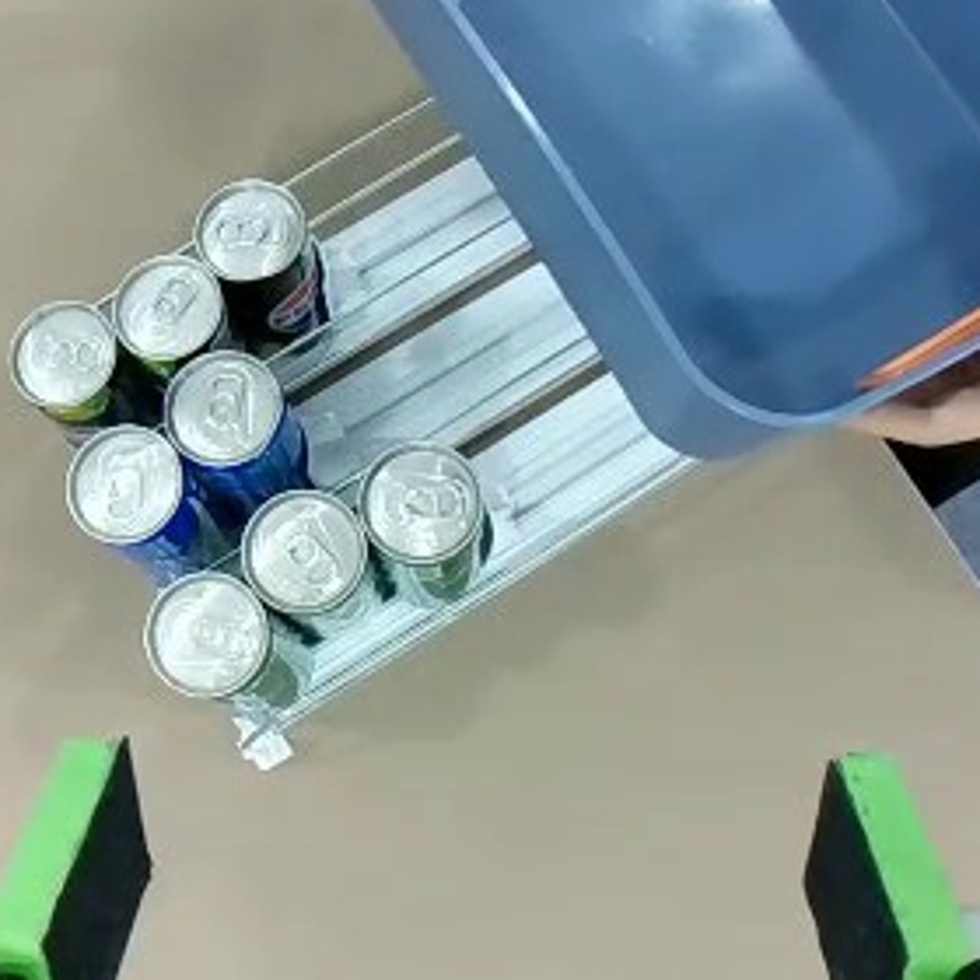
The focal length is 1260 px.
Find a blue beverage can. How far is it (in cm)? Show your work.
Pixel: (232, 421)
Edges: (187, 461), (286, 401)
Size in the image = sqrt((286 - 187)^2 + (461 - 401)^2) = 116 px
Physical size: about 4.9 cm
Depth = focal length * physical size / size in the image = 1260 * 4.9 / 116 = 53.2 cm
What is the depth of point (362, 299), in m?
0.69
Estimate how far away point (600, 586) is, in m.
0.65
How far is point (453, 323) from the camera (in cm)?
68.5
